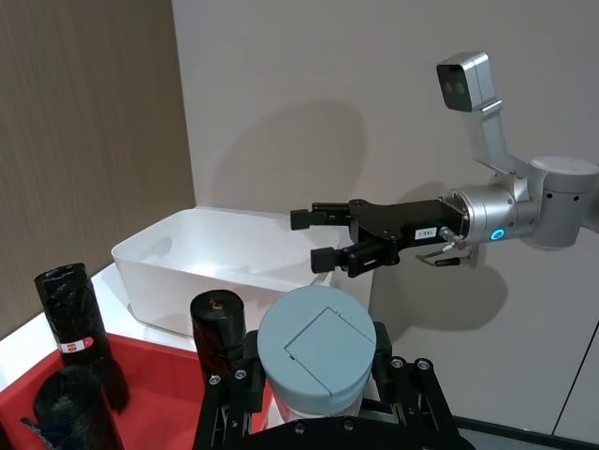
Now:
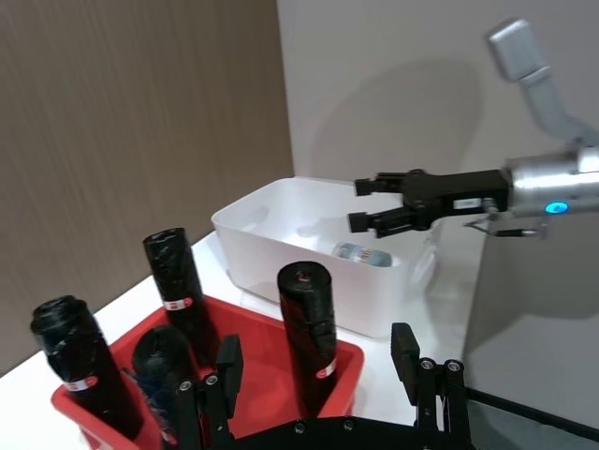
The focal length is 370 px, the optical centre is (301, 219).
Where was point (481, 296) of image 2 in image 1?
[375, 313]
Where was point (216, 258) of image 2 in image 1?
[115, 293]
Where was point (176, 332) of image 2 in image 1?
[86, 371]
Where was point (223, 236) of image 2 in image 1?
[123, 269]
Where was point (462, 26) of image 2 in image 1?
[348, 76]
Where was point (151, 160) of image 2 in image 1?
[37, 191]
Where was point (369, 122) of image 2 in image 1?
[269, 155]
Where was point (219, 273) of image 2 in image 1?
[119, 308]
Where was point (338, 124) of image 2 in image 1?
[240, 156]
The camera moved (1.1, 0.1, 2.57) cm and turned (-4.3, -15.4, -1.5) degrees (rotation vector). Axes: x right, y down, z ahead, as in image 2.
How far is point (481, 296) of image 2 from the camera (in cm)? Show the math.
Same point in image 1: (375, 313)
Lens distortion: small
Corrected for the turn = (375, 313) rotated by (4.3, 15.4, 1.5) degrees = (482, 295)
Shift in x = 482 − 481 = 1 px, too small to triangulate
Depth ≈ 94.0 cm
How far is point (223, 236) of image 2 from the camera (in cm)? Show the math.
Same point in image 1: (123, 269)
Lens distortion: small
Corrected for the turn = (123, 269) rotated by (4.3, 15.4, 1.5) degrees = (234, 235)
Shift in x = 234 − 223 = 11 px
Pixels from centre = 234 − 301 = -67 px
Depth = (focal length × move right − pixels from centre × move ahead) / shift = (370 × 1.1 − (-67) × 2.57) / 11 = (407 − (-172.19)) / 11 = 579.19 / 11 = 52.7 cm
